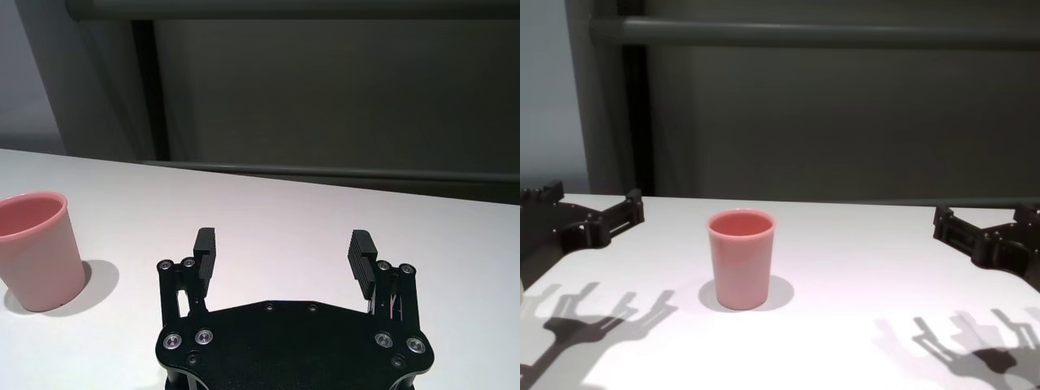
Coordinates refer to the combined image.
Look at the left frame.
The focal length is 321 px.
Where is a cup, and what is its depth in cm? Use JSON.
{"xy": [37, 250], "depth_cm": 22.6}
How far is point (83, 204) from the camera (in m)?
0.404
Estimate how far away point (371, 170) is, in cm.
75.8
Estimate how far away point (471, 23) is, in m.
0.719
